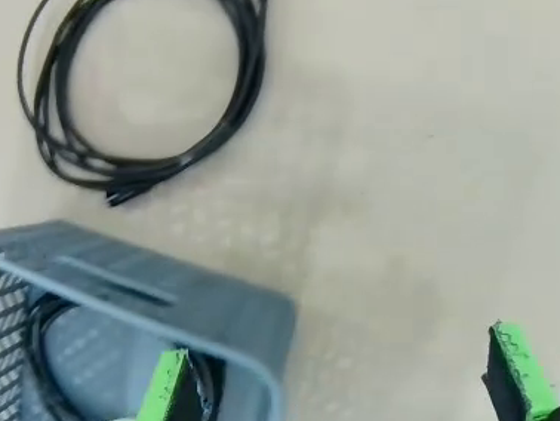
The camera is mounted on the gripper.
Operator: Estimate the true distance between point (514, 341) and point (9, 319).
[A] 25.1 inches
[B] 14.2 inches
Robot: [B]
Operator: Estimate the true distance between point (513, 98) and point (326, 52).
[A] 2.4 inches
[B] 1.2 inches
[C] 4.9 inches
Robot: [C]
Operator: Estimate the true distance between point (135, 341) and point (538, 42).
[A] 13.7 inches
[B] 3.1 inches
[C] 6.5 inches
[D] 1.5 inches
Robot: [A]
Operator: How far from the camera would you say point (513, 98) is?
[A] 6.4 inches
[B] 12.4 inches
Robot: [B]
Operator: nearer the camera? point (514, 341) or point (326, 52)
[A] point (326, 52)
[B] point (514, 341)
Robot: [B]
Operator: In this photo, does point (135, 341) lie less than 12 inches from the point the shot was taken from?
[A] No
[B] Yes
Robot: [A]
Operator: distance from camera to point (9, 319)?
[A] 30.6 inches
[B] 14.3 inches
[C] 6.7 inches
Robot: [B]
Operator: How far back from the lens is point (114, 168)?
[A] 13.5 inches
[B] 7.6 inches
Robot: [A]
